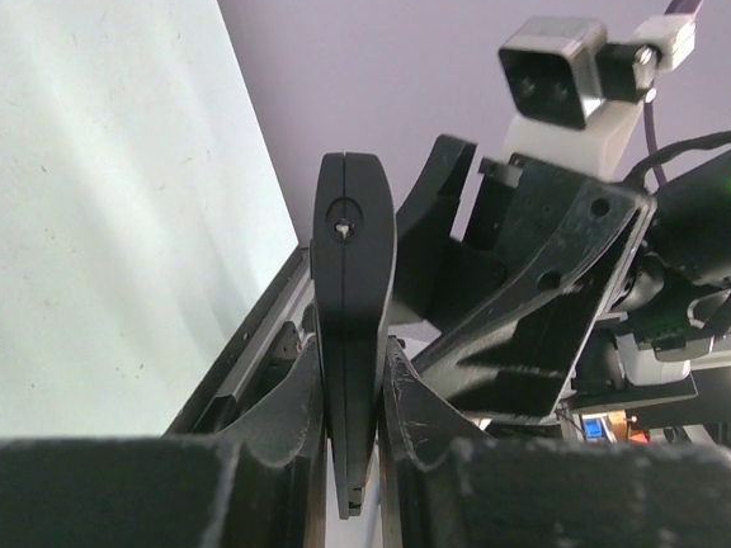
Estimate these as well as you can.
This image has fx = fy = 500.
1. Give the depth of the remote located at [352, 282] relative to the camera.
Roughly 0.086 m from the viewpoint.
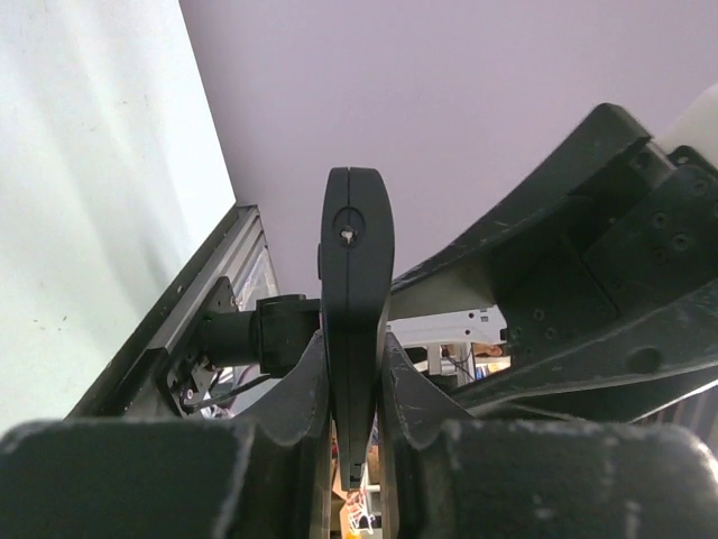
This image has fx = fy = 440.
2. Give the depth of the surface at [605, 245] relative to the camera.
Roughly 0.162 m from the viewpoint.
